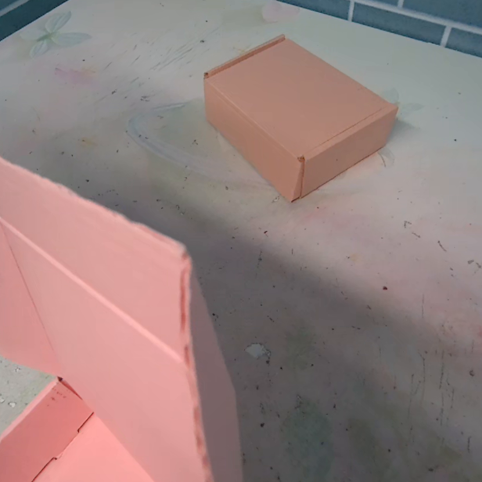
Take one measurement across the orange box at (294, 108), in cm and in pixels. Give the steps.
Physical span ~ 11.5 cm
Edges: (245, 157), (335, 69)
Apparent span = sqrt((335 - 245)**2 + (157 - 69)**2) = 126 px
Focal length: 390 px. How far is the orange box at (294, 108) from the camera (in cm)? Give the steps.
Depth = focal length * physical span / apparent span = 390 * 11.5 / 126 = 35.6 cm
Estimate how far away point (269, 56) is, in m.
0.398
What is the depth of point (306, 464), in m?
0.238
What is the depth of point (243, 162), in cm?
38.2
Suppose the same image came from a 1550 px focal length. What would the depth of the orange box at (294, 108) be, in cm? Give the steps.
Depth = focal length * physical span / apparent span = 1550 * 11.5 / 126 = 141.5 cm
